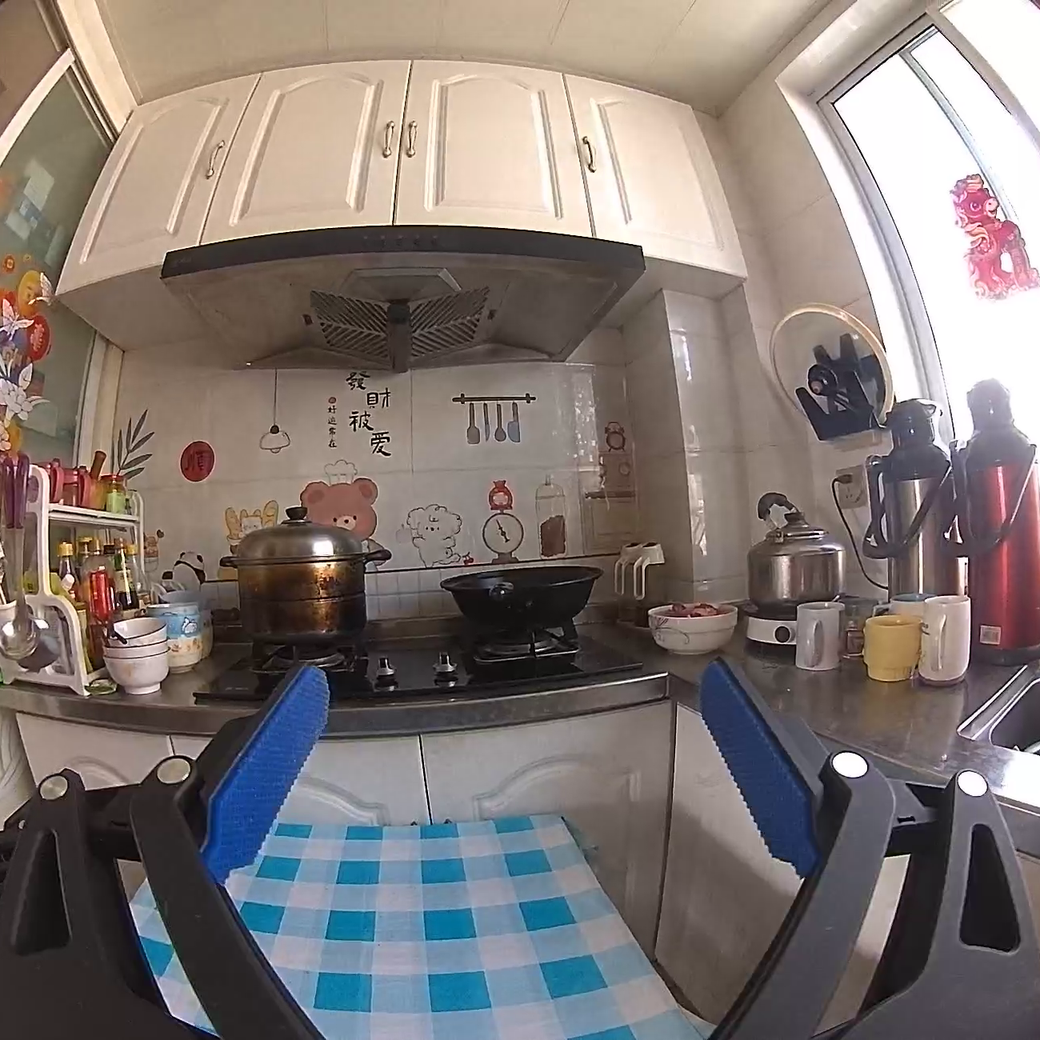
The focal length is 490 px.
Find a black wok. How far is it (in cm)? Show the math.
Location: (522, 598)
Edges: (458, 605), (590, 593)
Size in pixels = √((590 - 458)² + (605 - 593)²) = 133 px
Actual size ≈ 25.0 cm
Depth = focal length · actual size / size in pixels = 490 · 25.0 / 133 = 92.1 cm
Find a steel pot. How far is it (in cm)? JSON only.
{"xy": [299, 572], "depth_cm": 78.7}
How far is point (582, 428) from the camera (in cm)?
130.7
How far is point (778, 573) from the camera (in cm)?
79.7
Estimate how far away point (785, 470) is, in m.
1.019
